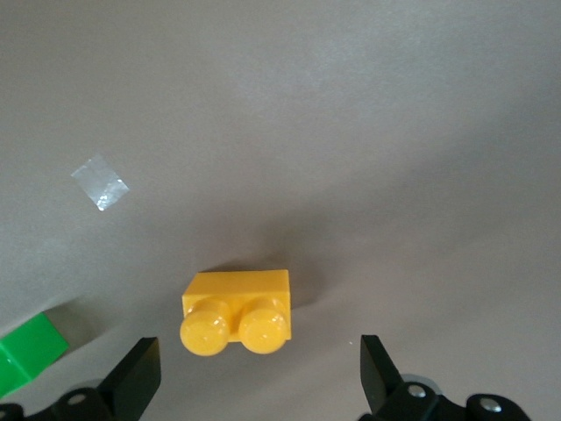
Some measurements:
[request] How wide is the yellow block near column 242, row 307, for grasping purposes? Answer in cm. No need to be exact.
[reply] 6 cm.
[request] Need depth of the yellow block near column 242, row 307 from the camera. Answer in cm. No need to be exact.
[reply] 20 cm.
